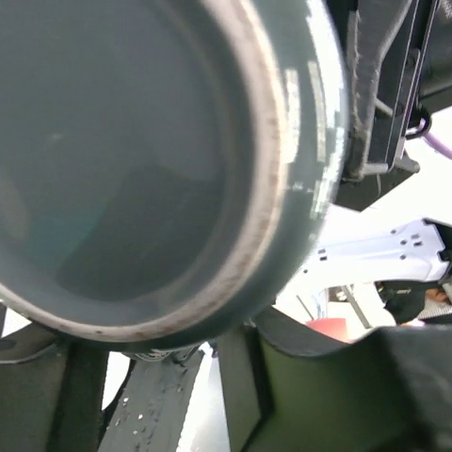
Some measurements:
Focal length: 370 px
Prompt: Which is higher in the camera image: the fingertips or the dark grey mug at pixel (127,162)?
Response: The dark grey mug at pixel (127,162).

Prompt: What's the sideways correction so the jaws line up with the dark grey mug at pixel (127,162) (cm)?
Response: 0.4cm left.

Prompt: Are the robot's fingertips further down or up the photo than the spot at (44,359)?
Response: Up.

